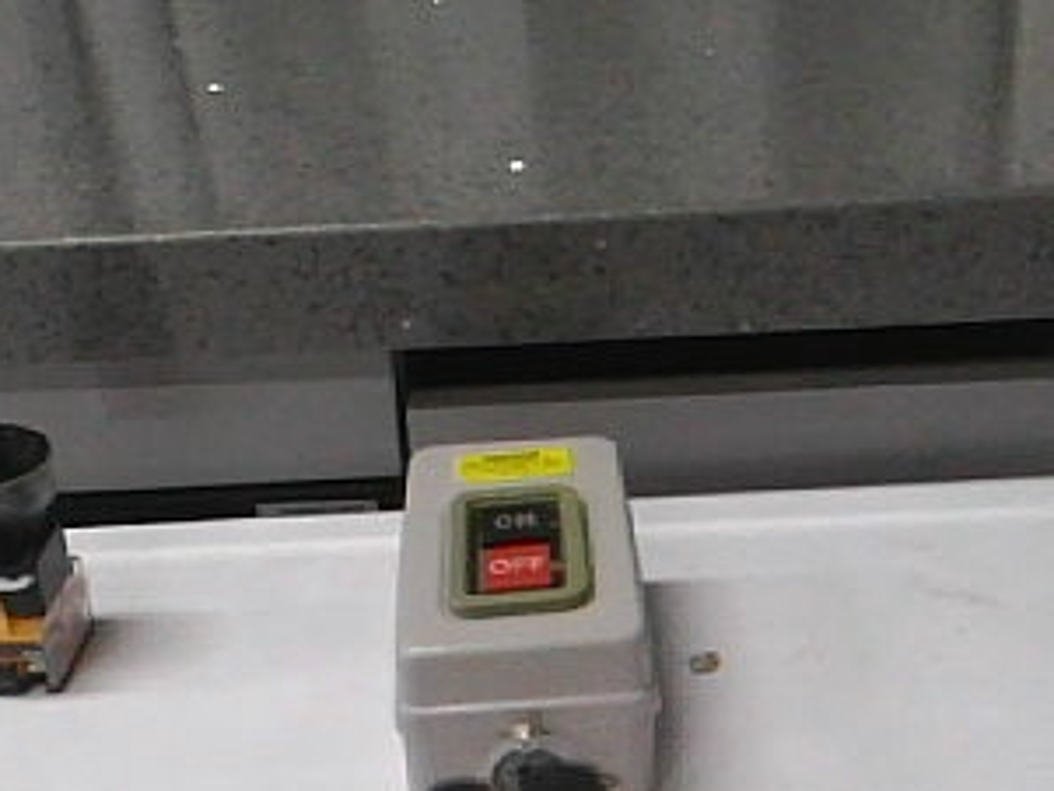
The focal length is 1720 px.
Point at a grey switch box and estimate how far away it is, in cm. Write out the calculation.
Pixel: (527, 649)
Edge pixels: (397, 621), (646, 621)
Size in the image = 646 - 397 = 249 px
Real size ≈ 5.6 cm
Distance = focal length * real size / size in the image = 1720 * 5.6 / 249 = 38.7 cm
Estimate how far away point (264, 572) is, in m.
0.506
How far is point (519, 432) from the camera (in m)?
0.533
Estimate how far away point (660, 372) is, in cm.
52.6
